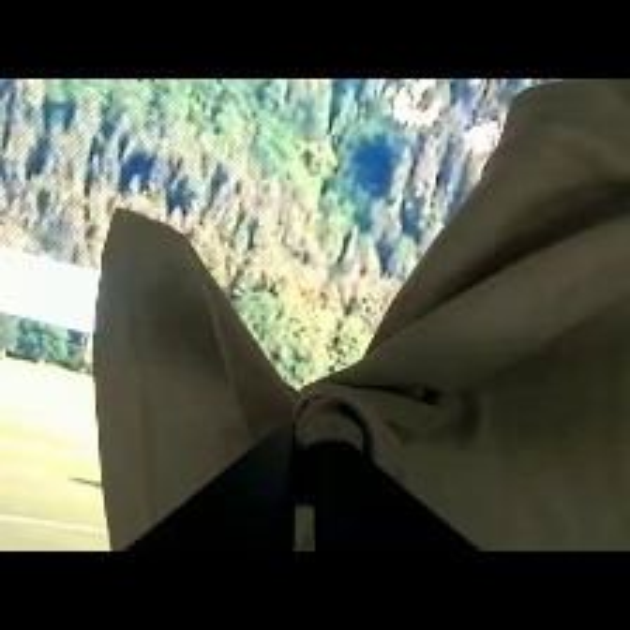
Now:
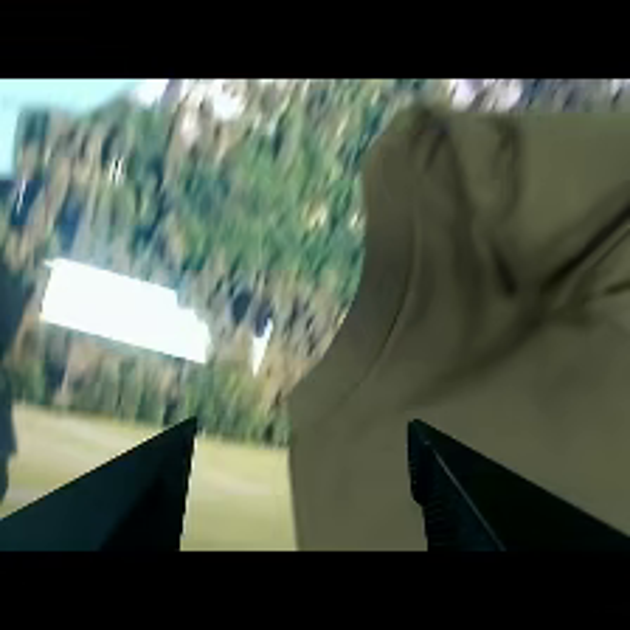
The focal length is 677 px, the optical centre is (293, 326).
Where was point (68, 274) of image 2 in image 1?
out of view
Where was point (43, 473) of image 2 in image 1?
out of view
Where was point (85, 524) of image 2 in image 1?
on the gripper
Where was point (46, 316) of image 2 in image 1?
out of view
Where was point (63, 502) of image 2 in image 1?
on the gripper
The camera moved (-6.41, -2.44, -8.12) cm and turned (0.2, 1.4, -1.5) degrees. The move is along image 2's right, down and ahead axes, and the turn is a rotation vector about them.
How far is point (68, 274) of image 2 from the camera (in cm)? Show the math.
Same point in image 1: out of view, so can't triangulate
Depth: about 34.2 cm
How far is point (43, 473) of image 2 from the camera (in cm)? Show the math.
Same point in image 1: out of view, so can't triangulate
Depth: about 36.3 cm
